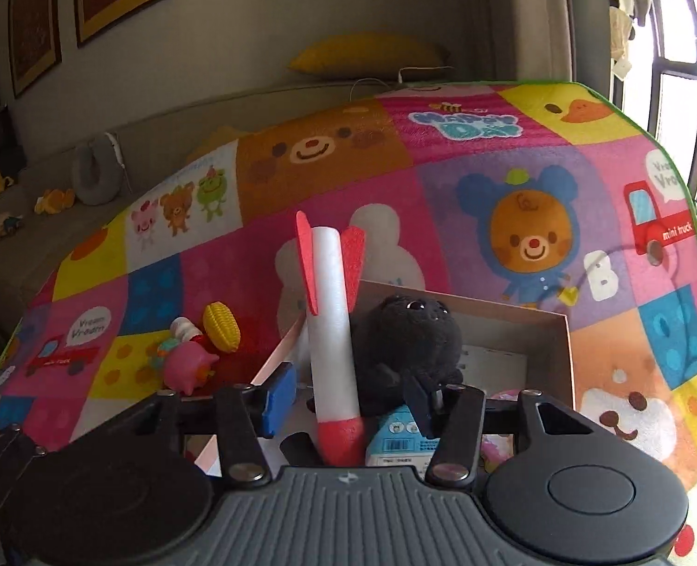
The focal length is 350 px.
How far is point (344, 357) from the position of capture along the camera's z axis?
0.704ft

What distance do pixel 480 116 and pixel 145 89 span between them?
134.8 centimetres

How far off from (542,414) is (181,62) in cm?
145.1

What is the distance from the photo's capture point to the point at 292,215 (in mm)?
350

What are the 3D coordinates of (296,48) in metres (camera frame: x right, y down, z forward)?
(-0.171, -0.779, 0.946)

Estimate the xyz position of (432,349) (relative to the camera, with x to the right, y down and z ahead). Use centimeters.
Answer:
(5.1, 4.0, 20.3)

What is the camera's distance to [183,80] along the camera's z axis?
1.039 metres

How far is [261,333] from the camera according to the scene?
33.7 cm

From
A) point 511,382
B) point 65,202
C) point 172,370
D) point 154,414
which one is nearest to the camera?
point 154,414

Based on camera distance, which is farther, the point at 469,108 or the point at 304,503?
the point at 469,108

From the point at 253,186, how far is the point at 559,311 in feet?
1.137

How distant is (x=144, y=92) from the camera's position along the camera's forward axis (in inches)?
42.54

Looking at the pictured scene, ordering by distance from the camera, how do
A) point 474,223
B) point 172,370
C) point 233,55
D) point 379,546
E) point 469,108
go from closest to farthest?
1. point 379,546
2. point 172,370
3. point 474,223
4. point 469,108
5. point 233,55

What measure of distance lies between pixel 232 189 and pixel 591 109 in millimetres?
494

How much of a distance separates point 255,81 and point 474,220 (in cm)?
105.2

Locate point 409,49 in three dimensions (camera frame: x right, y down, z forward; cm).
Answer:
(15.2, -57.9, 70.8)

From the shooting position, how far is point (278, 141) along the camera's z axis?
0.382m

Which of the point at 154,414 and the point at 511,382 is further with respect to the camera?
the point at 511,382

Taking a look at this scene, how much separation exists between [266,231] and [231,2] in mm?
1126

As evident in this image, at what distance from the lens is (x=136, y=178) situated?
3.656 feet

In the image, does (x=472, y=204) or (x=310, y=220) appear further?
(x=310, y=220)

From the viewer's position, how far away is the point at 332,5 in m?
0.850

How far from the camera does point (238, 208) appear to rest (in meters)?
0.371
